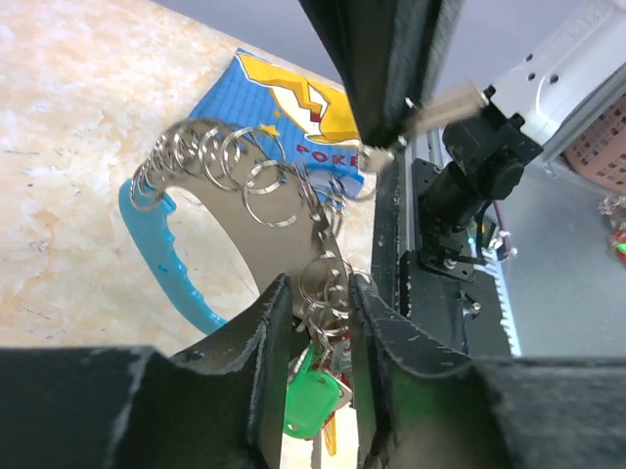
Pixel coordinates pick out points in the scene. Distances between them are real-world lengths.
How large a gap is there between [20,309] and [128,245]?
0.08 m

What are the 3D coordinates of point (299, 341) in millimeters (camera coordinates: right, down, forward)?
(-7, 42, 150)

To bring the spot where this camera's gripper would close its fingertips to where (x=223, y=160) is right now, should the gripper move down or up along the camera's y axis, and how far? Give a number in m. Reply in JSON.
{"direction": "up", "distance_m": 0.049}

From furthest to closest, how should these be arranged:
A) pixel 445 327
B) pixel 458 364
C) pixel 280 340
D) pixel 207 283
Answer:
pixel 445 327 → pixel 207 283 → pixel 280 340 → pixel 458 364

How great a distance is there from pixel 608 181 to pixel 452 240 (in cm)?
50.0

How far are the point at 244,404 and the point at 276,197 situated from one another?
3.89 inches

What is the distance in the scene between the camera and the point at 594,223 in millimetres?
624

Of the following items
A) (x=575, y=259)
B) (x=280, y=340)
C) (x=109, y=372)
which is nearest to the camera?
(x=109, y=372)

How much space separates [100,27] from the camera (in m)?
0.48

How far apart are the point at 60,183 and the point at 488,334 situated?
41.7 centimetres

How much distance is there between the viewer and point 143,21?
52.4 centimetres

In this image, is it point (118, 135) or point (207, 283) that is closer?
point (207, 283)

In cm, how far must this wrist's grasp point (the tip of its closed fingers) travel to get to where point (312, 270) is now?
0.6

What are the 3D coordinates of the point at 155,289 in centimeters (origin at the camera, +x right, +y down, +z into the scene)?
(-12.4, 4.2, 29.1)

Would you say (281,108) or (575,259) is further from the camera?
(575,259)

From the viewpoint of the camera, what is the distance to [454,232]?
0.45 m

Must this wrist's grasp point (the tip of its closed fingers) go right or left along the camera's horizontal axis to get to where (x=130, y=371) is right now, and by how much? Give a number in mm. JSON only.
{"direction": "left", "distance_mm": 17}

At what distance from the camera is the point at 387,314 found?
102 millimetres

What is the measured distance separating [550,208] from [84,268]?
636 mm

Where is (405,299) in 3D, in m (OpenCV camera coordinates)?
(0.087, 0.064, 0.381)

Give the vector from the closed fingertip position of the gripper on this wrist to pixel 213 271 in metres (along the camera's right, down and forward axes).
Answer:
(-0.088, 0.011, 0.170)

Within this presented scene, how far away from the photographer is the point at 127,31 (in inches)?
19.46

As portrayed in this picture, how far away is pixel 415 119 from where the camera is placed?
4.13 inches

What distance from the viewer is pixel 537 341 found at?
1.318 ft

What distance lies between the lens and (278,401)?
4.02 inches

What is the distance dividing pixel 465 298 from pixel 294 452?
0.771ft

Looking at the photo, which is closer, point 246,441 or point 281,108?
point 246,441
